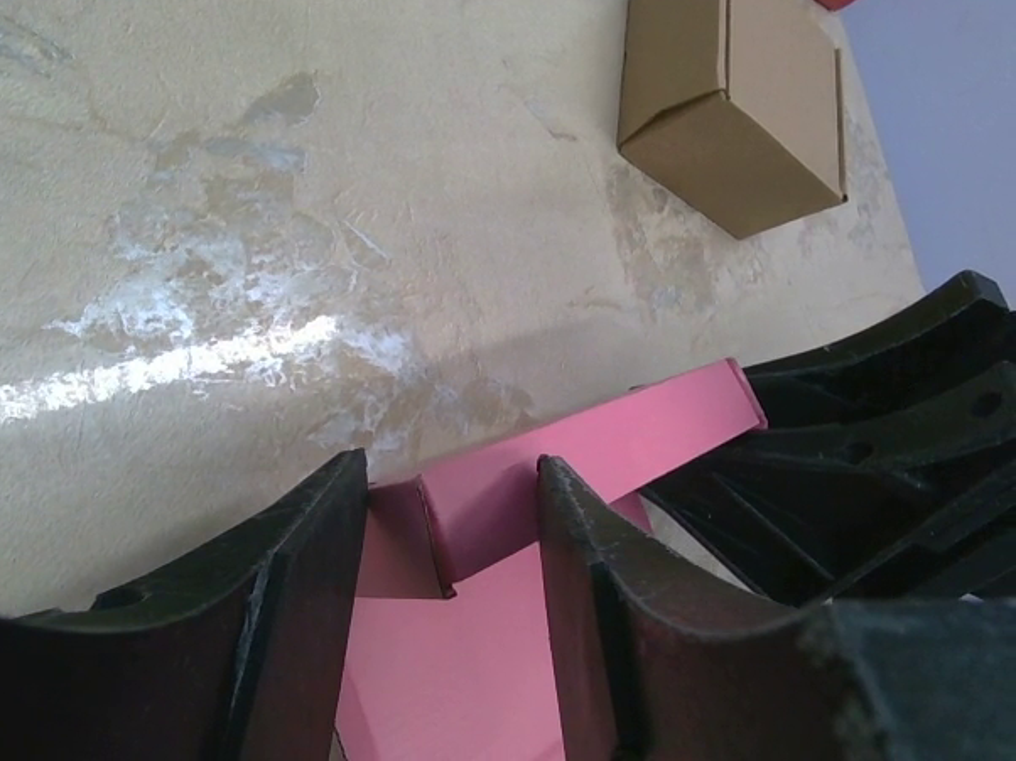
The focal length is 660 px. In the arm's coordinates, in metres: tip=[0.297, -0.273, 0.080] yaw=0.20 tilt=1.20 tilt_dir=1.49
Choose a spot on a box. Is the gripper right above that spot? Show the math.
Box: pixel (733, 102)
Going straight down, the gripper lands at: (450, 470)
Offset right in the image ≈ 0.147 m
Offset up in the image ≈ 0.167 m
Image right, in the arm's axes = (cos(yaw), sin(yaw)) = (cos(0.20), sin(0.20)) = (0.980, 0.199)
Image up, in the arm's axes = (-sin(yaw), cos(yaw)) = (-0.199, 0.980)
Move = offset right × image right + offset up × image up = 0.147 × (0.980, 0.199) + 0.167 × (-0.199, 0.980) = (0.111, 0.193) m
Goal = tip + move = (0.297, -0.273) + (0.111, 0.193) = (0.408, -0.080) m
Distance to move = √(0.111² + 0.193²) = 0.223 m
Lined up (within 0.02 m)? 0.223 ≥ 0.02, so no
